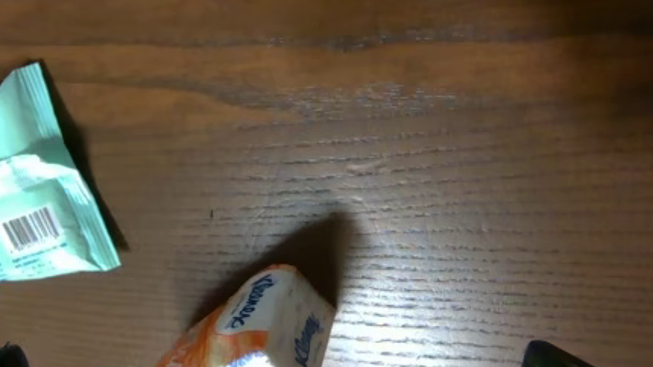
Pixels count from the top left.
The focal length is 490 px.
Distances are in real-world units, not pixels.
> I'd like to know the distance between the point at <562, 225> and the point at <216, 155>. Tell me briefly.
Best guess: 11.4 centimetres.
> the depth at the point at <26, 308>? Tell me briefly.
22.4 centimetres from the camera.
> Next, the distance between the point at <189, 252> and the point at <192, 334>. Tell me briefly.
Close to 3.5 centimetres.
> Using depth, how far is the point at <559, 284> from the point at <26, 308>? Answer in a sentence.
I get 23.1 centimetres.
